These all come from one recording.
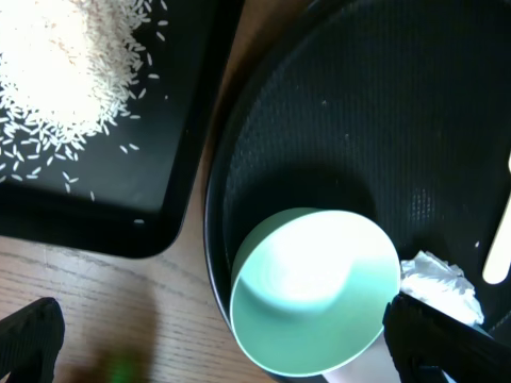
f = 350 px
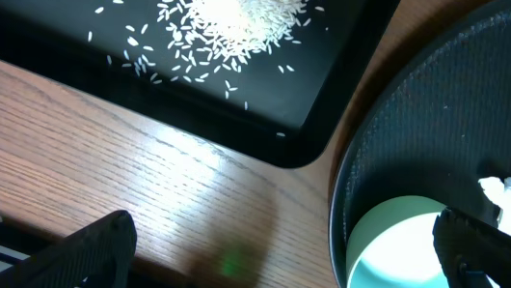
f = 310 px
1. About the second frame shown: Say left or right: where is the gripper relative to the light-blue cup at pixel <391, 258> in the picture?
left
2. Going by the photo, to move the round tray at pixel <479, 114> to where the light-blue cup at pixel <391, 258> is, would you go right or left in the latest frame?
left
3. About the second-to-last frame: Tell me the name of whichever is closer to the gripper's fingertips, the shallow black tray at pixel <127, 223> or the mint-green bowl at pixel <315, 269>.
shallow black tray
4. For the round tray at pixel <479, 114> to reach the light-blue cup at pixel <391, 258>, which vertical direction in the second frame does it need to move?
down
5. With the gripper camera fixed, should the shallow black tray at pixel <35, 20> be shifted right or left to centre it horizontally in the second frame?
right
